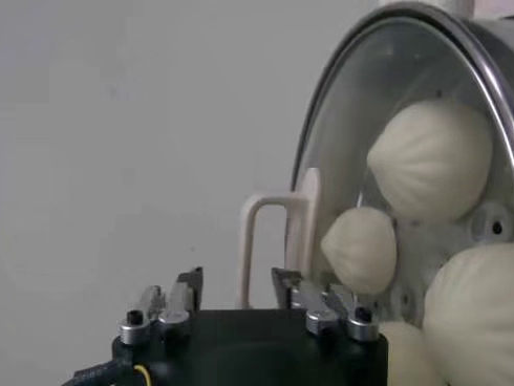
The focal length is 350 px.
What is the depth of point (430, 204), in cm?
21.1
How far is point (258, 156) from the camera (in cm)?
52.4
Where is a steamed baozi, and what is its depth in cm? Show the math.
Location: (358, 244)
Edges: (358, 208), (358, 293)
Apparent span = 293 - 208 = 85 px
True span ~ 7.2 cm
Distance = focal length * true span / apparent span = 350 * 7.2 / 85 = 29.6 cm
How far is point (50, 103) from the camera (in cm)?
50.3
